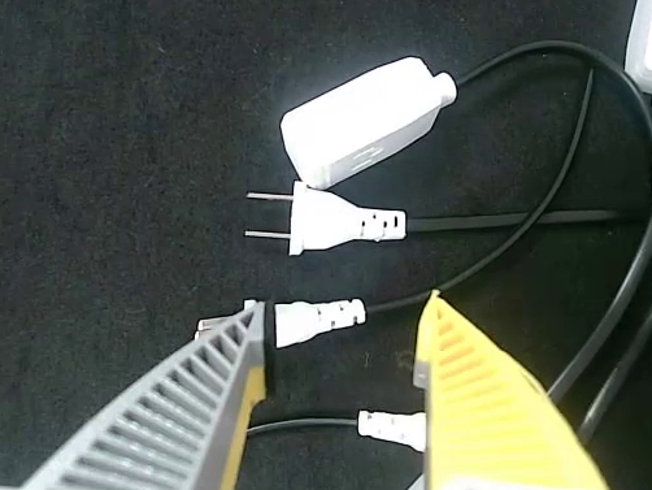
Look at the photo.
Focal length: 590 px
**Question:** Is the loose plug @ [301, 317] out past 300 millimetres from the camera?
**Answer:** no

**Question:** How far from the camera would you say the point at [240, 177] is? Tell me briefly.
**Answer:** 204 millimetres or so.

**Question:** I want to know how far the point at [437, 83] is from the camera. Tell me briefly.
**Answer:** I'd say 186 millimetres.

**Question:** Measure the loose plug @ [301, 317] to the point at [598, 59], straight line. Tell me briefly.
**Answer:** Roughly 137 millimetres.

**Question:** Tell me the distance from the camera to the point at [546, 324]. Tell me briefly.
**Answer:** Close to 196 millimetres.

